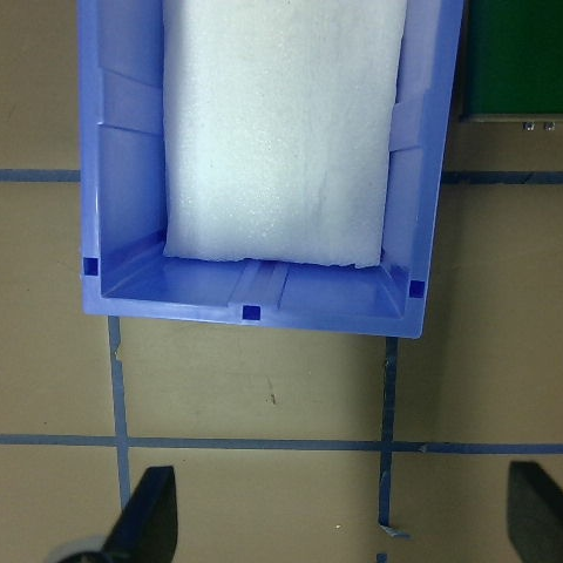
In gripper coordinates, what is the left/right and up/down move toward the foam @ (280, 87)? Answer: Go 2.4 cm left and 16.9 cm up.
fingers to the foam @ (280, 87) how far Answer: Estimated at 29.6 cm.
